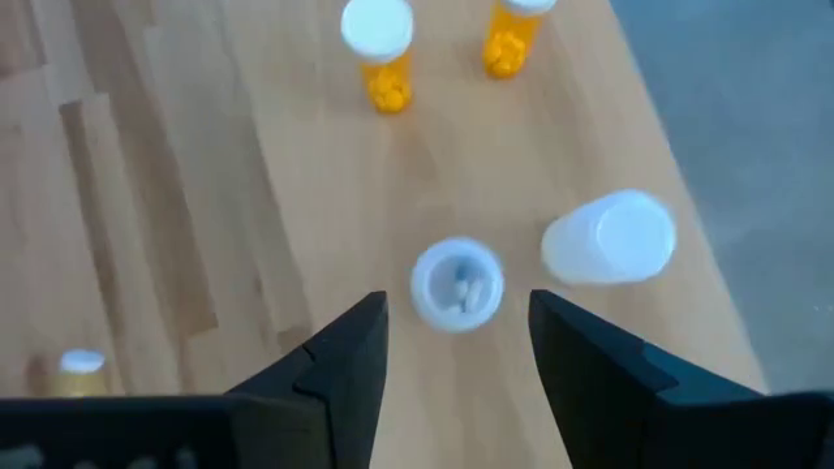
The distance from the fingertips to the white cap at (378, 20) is 11cm.
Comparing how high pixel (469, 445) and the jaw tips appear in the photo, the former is lower.
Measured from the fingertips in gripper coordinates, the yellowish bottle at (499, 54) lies 3cm right, 7cm up and 13cm forward.
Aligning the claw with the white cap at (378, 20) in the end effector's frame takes 3cm left and 8cm up.
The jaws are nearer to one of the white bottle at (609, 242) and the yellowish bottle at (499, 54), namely the white bottle.
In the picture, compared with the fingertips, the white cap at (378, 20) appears higher.
